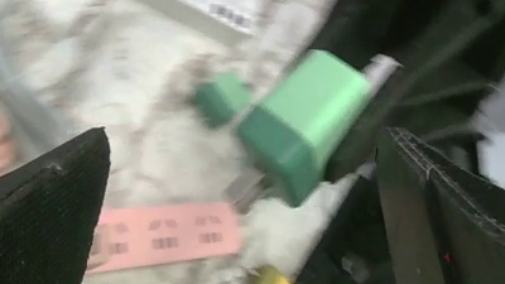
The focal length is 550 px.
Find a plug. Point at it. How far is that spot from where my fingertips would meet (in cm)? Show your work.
Where the fingertips would meet: at (242, 139), depth ≈ 14.9 cm
Plug: at (303, 121), depth ≈ 19.0 cm
Forward = object depth - fingertip depth = 19.0 - 14.9 = 4.1 cm
Right of the fingertips ≈ 1.9 cm
Down from the fingertips ≈ -0.1 cm
Total distance = √(forward² + right² + down²) = √(4.1² + 1.9² + (-0.1)²) = 4.5 cm
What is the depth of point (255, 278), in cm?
48.6
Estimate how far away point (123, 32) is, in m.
0.500
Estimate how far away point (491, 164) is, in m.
0.506
